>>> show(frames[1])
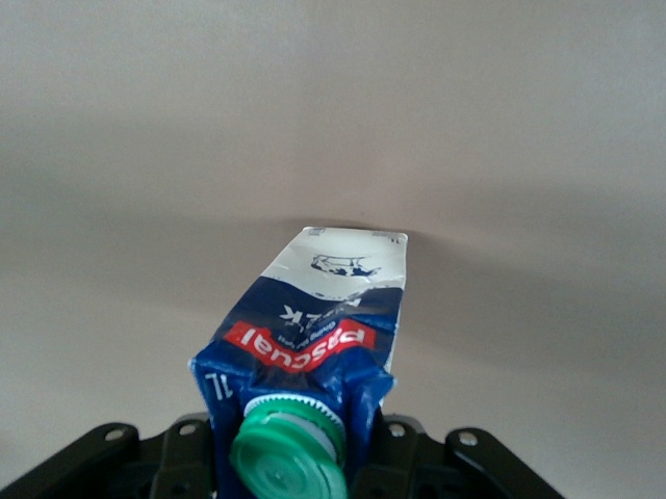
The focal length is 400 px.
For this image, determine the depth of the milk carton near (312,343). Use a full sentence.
The depth at the milk carton near (312,343) is 12.9 cm.
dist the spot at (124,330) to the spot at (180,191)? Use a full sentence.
The distance separating the spot at (124,330) and the spot at (180,191) is roughly 16.2 cm.
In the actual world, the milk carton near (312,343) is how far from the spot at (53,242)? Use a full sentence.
The 3D distance between the milk carton near (312,343) and the spot at (53,242) comes to 34.7 cm.
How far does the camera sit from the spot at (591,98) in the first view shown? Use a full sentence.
The camera sees the spot at (591,98) in the first view shown at a depth of 26.5 cm.
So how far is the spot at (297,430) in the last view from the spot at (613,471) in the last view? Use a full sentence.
The distance separating the spot at (297,430) in the last view and the spot at (613,471) in the last view is roughly 41.7 cm.
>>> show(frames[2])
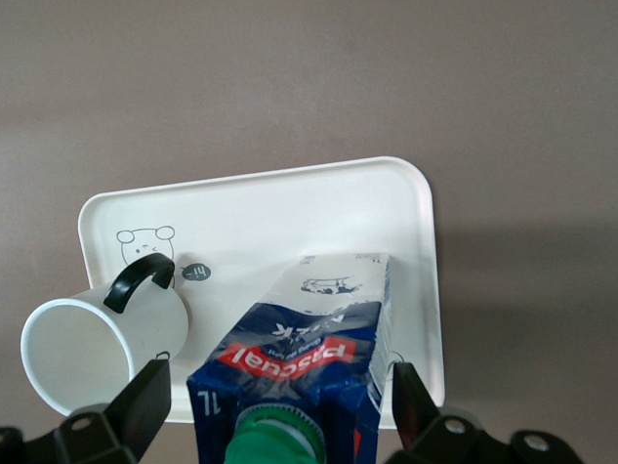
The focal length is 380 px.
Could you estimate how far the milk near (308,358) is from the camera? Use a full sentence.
The milk near (308,358) lies at roughly 14.3 cm from the camera.
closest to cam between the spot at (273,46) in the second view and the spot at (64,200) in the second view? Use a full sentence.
Of the spot at (273,46) in the second view and the spot at (64,200) in the second view, the shallower in depth is the spot at (273,46) in the second view.
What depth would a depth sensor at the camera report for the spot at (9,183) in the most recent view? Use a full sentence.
The range from the camera to the spot at (9,183) in the most recent view is 35.7 cm.
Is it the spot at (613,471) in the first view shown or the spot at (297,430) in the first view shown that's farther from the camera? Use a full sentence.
Seen from the camera, of the spot at (613,471) in the first view shown and the spot at (297,430) in the first view shown the further one is the spot at (613,471) in the first view shown.
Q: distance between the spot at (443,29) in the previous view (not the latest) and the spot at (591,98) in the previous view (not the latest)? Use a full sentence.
From the spot at (443,29) in the previous view (not the latest) to the spot at (591,98) in the previous view (not the latest) it is 10.8 cm.
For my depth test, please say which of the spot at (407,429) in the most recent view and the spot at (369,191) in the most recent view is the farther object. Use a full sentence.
Of the spot at (407,429) in the most recent view and the spot at (369,191) in the most recent view, the one with the larger depth is the spot at (369,191) in the most recent view.
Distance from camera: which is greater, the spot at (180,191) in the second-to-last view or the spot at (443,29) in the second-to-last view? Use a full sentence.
Measured from the camera, the farther of the spot at (180,191) in the second-to-last view and the spot at (443,29) in the second-to-last view is the spot at (180,191) in the second-to-last view.
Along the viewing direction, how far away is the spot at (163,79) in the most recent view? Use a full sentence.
Relative to the camera, the spot at (163,79) in the most recent view sits at a depth of 31.0 cm.
